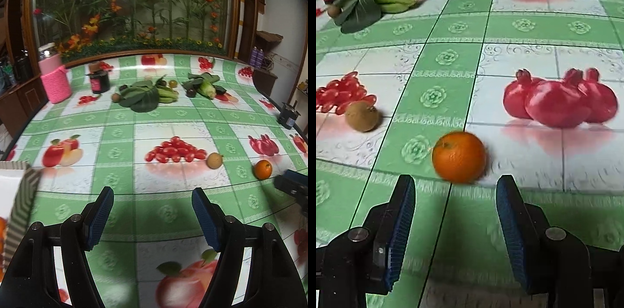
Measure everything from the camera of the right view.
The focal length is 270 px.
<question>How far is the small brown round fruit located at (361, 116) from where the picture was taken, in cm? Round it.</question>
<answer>19 cm</answer>
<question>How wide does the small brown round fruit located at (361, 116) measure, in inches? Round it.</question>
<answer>1 in</answer>
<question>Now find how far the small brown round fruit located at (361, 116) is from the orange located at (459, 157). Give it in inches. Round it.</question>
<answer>3 in</answer>
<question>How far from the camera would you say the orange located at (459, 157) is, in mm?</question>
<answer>144 mm</answer>
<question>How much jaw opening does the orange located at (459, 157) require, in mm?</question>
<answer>33 mm</answer>
